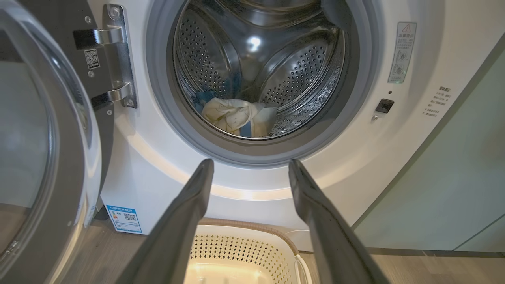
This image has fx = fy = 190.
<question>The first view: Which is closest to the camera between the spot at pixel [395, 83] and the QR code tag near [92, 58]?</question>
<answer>the QR code tag near [92, 58]</answer>
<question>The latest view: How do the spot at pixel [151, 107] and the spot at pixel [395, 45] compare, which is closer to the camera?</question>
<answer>the spot at pixel [395, 45]</answer>
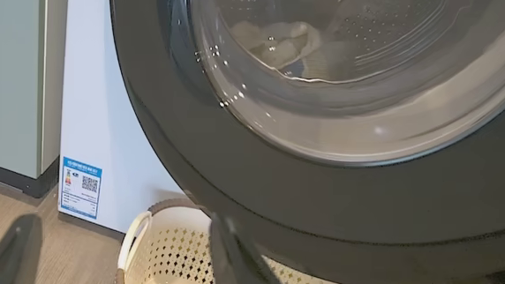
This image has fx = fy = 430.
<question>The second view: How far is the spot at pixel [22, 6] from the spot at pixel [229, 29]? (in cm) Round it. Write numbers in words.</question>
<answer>twenty-six centimetres</answer>
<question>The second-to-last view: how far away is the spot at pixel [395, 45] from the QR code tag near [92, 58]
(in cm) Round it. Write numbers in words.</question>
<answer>thirty-seven centimetres</answer>
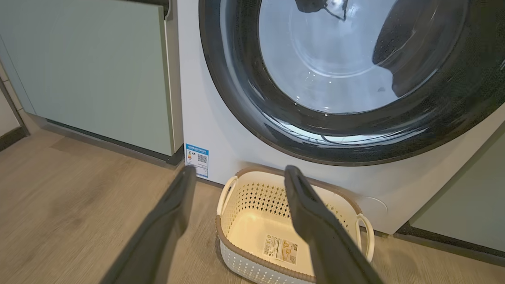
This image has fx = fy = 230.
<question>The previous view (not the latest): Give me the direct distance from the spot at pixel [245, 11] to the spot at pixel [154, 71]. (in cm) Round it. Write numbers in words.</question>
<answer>twelve centimetres</answer>
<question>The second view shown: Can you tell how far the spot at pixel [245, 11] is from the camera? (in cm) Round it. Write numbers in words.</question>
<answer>fifty-one centimetres</answer>
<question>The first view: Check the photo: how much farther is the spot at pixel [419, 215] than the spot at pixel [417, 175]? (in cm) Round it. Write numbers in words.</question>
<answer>eight centimetres</answer>
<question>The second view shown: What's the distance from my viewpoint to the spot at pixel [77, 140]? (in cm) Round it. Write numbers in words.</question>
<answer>sixty centimetres</answer>
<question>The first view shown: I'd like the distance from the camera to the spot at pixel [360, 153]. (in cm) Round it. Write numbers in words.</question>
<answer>thirty-four centimetres</answer>
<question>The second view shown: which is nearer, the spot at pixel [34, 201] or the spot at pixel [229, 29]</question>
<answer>the spot at pixel [229, 29]</answer>
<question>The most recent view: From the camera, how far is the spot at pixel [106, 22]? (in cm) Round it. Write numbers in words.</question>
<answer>forty-four centimetres</answer>
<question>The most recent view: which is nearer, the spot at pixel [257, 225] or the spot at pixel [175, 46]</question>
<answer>the spot at pixel [175, 46]</answer>
